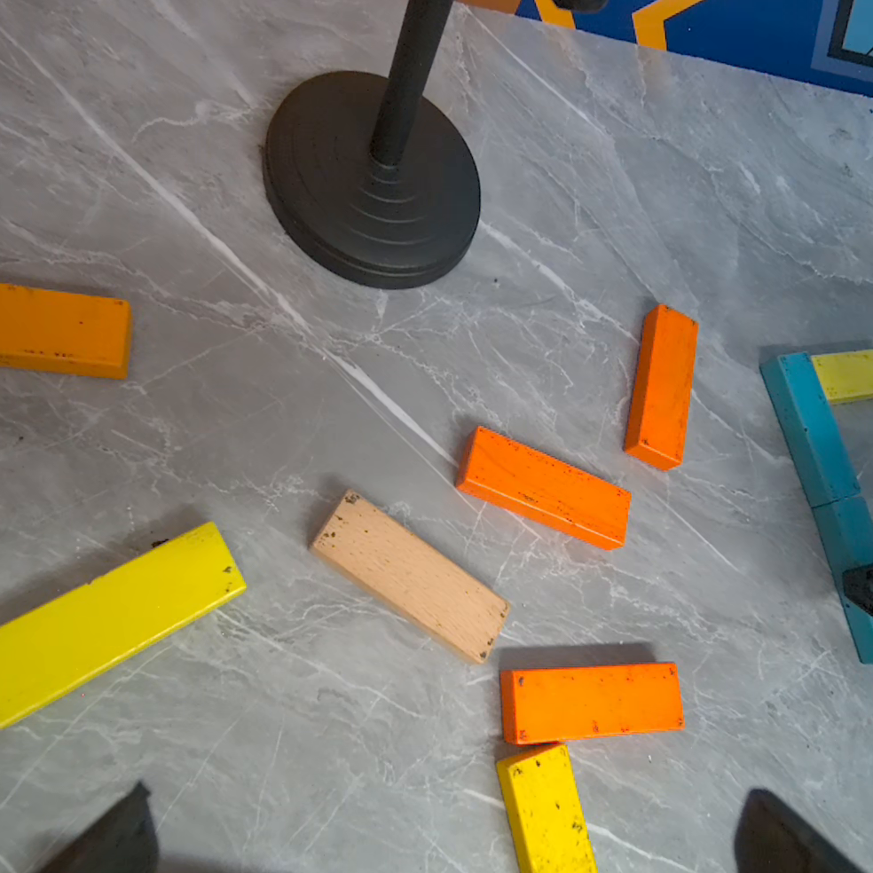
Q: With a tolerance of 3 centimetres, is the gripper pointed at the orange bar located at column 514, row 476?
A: nope
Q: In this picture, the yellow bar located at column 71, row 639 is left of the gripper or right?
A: left
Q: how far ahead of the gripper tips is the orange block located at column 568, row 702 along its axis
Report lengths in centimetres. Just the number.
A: 13.8
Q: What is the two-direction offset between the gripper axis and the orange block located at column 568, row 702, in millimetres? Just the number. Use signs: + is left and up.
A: -52, -116
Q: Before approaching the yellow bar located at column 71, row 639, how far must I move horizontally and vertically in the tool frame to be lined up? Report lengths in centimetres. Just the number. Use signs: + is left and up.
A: 13.4, -5.2
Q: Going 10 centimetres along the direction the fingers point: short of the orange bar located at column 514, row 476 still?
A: yep
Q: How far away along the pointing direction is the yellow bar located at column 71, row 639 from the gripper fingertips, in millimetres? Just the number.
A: 103
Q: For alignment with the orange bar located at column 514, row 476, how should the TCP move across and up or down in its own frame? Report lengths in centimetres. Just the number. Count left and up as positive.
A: -3.0, -3.9
